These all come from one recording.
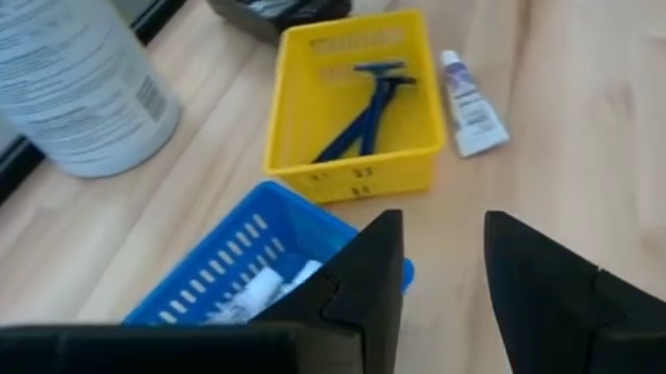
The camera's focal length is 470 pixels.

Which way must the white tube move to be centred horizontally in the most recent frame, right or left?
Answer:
left
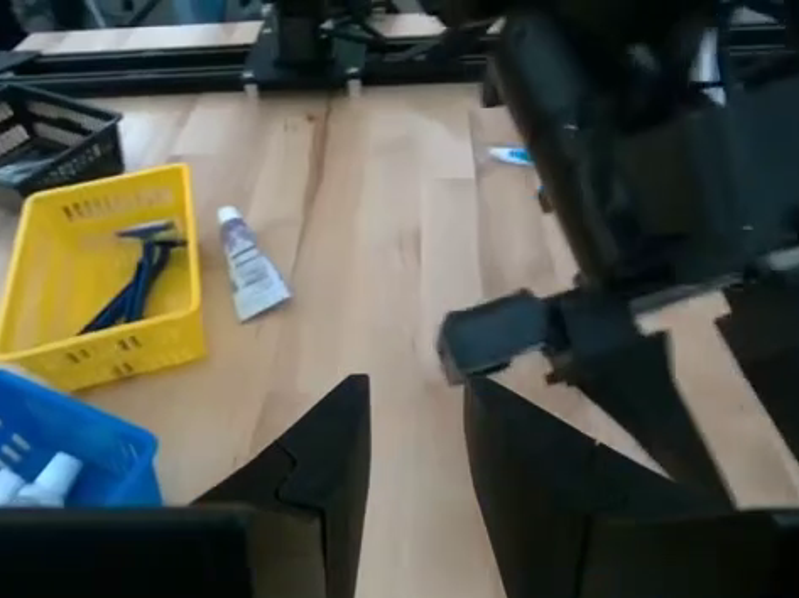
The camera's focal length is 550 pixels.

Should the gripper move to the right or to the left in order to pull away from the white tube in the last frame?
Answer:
right
